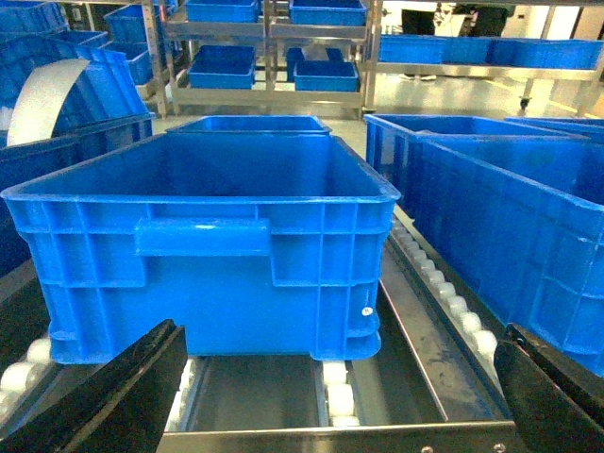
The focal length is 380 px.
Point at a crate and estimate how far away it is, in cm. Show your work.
Pixel: (203, 255)
Endpoints: (31, 249), (382, 244)
Size in pixels = sqrt((382 - 31)^2 + (249 - 244)^2) = 351 px
True size ≈ 29.5 cm
Depth = focal length * true size / size in pixels = 380 * 29.5 / 351 = 31.9 cm
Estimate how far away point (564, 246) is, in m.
0.34
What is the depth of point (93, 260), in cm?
31.1
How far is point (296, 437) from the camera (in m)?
0.28
